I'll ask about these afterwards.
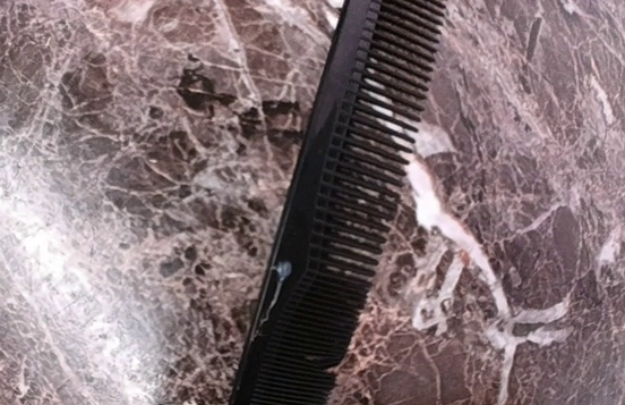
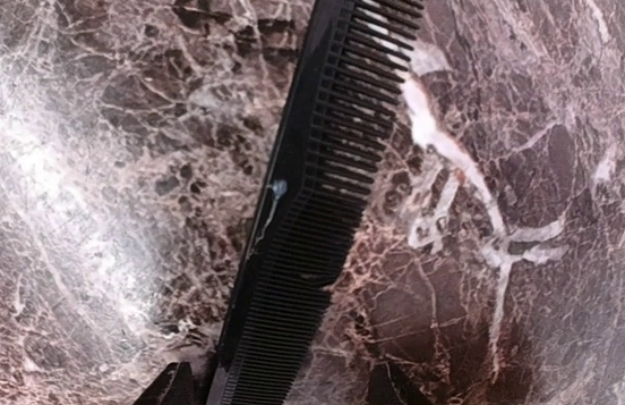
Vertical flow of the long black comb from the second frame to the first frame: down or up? down
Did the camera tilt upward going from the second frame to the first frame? yes
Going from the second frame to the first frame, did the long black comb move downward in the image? yes
